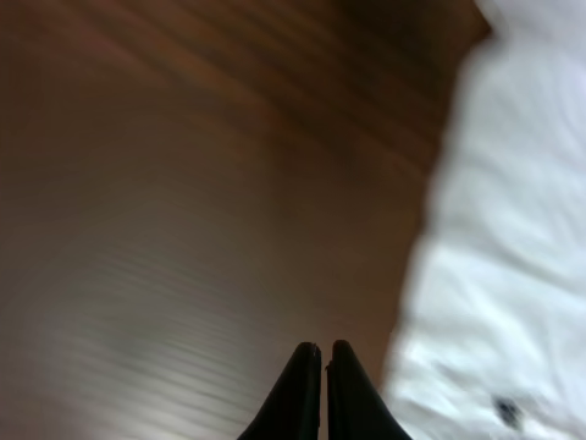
please estimate depth for point (x=112, y=177)
(Unit: m) No need to be exact.
Relative to the camera, point (x=112, y=177) sits at a depth of 0.20 meters.

What's the straight distance from point (x=496, y=221) over to point (x=542, y=414) (m)? No need to be exact.
The direct distance between point (x=496, y=221) and point (x=542, y=414) works out to 0.13 meters.

distance point (x=195, y=247) and point (x=350, y=187)
(Unit: m) No need to be exact.
Measured point to point, point (x=195, y=247) and point (x=350, y=187) are 0.09 meters apart.

